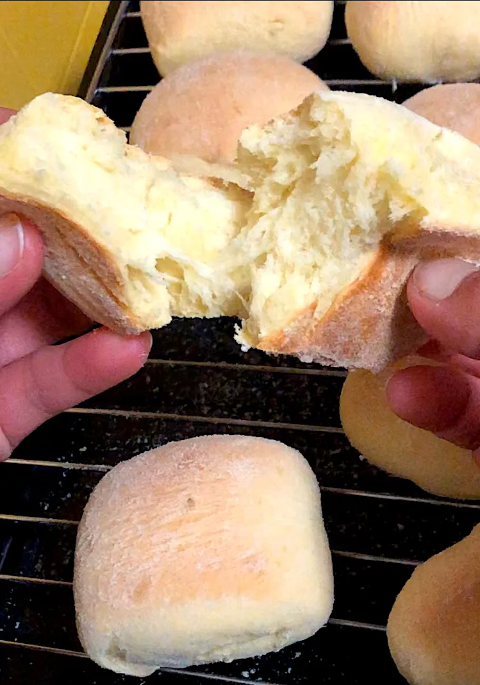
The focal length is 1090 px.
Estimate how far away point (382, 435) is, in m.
0.332
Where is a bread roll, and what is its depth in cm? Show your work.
Location: (200, 555)
Endpoints: (77, 612), (320, 501)
Size in pixels = sqrt((320 - 77)^2 + (612 - 501)^2) = 267 px
Actual size: about 7.3 cm
Distance = focal length * actual size / size in pixels = 1090 * 7.3 / 267 = 29.8 cm
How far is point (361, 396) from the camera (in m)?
0.335
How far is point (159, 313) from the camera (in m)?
0.270
